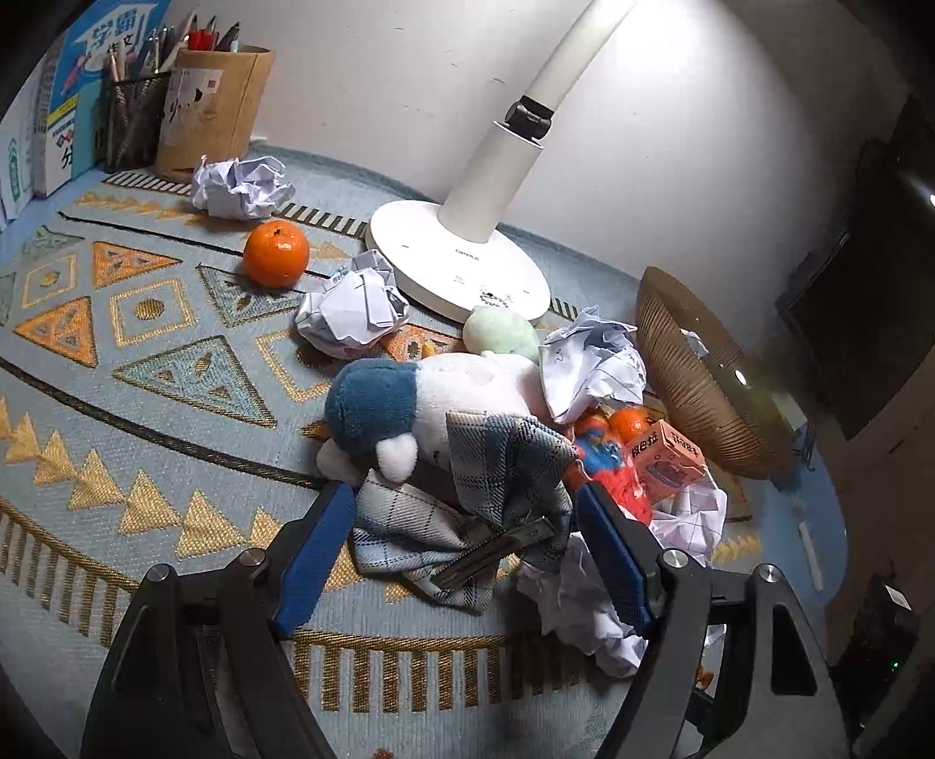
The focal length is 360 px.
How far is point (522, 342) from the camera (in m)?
0.200
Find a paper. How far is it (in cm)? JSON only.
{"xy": [235, 188], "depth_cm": 16.1}
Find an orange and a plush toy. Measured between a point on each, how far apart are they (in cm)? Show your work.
Orange: pixel (277, 246), depth ≈ 15.8 cm
Plush toy: pixel (384, 407), depth ≈ 11.4 cm
Difference across the image ≈ 10.7 cm
Depth difference = 15.8 - 11.4 = 4.4 cm
Distance = √(difference across the image² + depth difference²) = √(10.7² + 4.4²) = 11.6 cm
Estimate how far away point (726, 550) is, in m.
0.224
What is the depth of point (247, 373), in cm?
14.1
